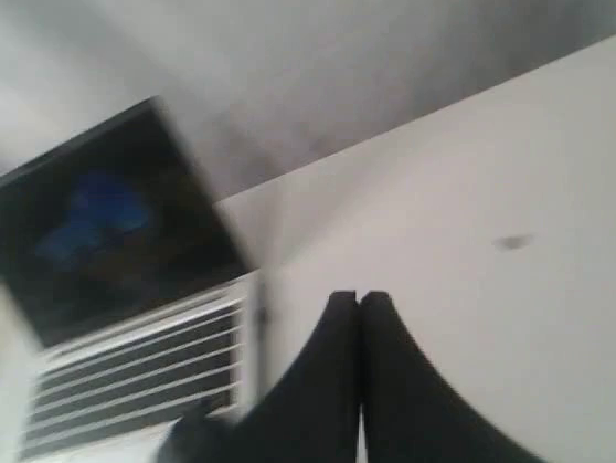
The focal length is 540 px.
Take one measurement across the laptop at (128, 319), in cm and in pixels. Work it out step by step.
Actual span ≈ 27.4 cm
Endpoints: (110, 120), (139, 431)
Apparent span = √((139 - 110)² + (431 - 120)²) = 312 px
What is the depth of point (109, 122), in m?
0.49
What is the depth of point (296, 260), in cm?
54.9
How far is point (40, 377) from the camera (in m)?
0.59
